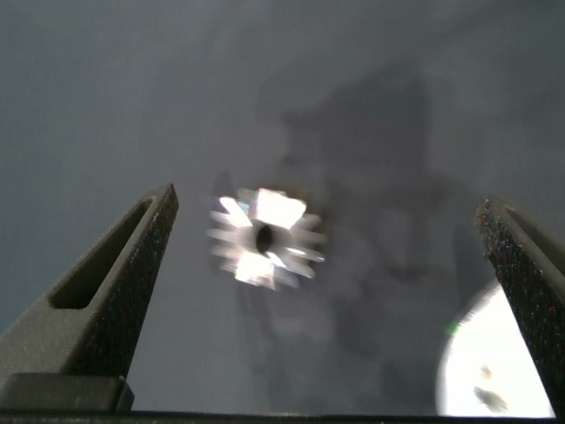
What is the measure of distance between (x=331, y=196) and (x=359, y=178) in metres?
0.015

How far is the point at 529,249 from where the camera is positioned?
9.4 cm

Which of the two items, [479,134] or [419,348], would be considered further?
[419,348]

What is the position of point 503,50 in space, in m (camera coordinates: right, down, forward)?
(0.090, -0.066, 0.151)

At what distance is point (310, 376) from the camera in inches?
7.79

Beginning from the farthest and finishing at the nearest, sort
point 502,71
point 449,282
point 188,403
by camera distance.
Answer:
point 188,403 > point 449,282 > point 502,71

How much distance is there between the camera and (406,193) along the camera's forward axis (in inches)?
6.65

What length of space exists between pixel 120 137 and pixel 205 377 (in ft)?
0.435

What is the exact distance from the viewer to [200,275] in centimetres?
19.5

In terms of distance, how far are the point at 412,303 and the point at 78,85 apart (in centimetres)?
18.9

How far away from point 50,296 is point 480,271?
0.167m

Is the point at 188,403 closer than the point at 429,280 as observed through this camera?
No

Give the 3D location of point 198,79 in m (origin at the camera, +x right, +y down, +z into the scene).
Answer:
(-0.038, -0.060, 0.173)

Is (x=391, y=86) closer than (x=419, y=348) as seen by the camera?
Yes

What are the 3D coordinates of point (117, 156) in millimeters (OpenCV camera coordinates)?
(-80, -27, 187)

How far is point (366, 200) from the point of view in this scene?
17.2 centimetres

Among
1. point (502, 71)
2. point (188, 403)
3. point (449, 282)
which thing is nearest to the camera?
point (502, 71)

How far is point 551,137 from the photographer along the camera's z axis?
0.155 meters

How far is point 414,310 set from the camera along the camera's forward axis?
18.1 centimetres

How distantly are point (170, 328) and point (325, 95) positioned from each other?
14.2 cm

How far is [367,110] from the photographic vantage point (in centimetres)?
16.4

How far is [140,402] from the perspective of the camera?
219mm

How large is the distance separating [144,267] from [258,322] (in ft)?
0.350
